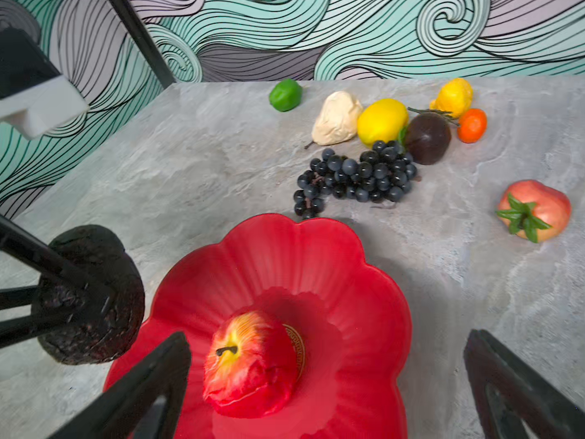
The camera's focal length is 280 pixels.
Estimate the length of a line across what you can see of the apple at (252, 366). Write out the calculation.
Physical size ~ 7.7 cm
Endpoints: (208, 352), (299, 381)
Apparent size = sqrt((299 - 208)**2 + (381 - 352)**2) = 96 px
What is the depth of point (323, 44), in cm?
59.6
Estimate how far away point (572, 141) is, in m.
0.374
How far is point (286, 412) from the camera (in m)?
0.236
